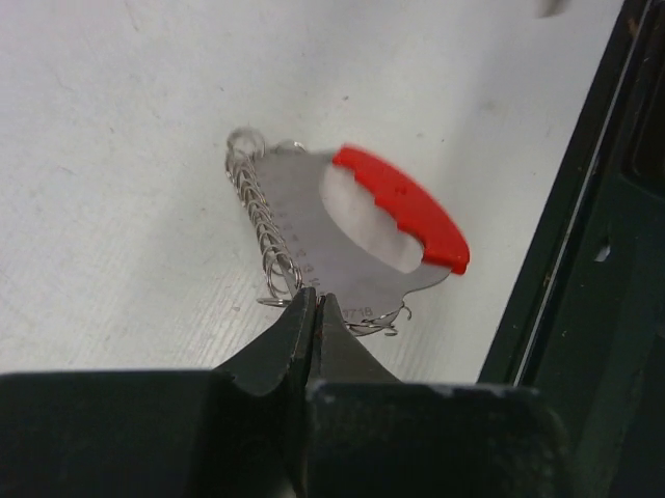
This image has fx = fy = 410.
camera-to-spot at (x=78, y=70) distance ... 25.4 centimetres
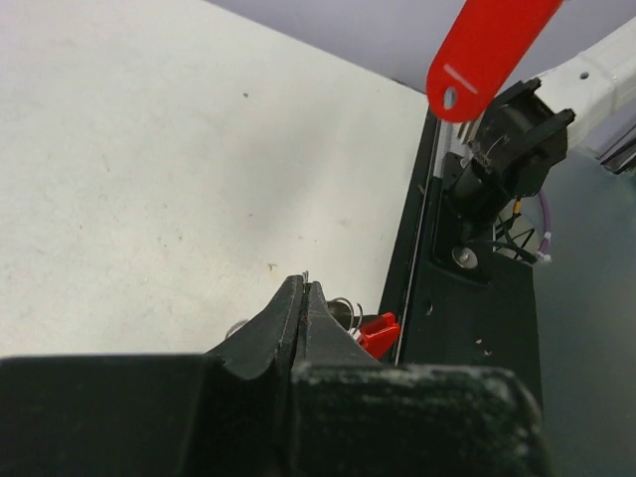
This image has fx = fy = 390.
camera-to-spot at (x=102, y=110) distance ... 41.7 centimetres
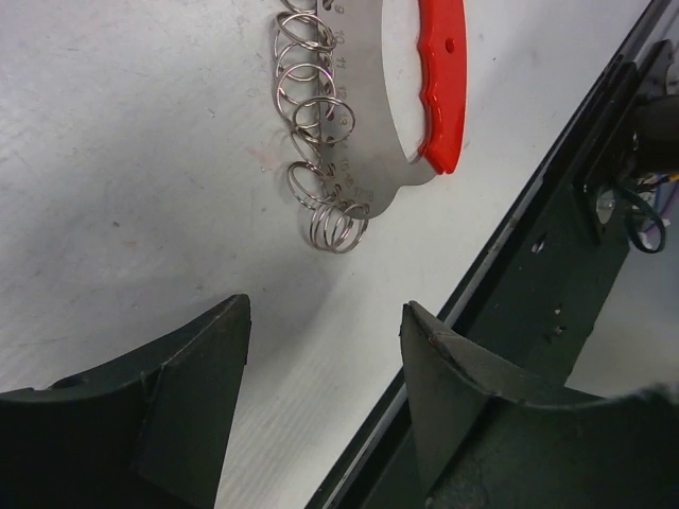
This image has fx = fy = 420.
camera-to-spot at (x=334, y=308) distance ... 18.0 centimetres
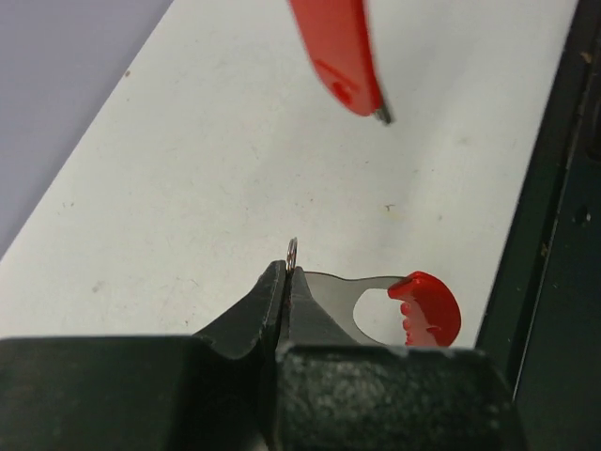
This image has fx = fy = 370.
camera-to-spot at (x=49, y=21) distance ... 58.9 centimetres
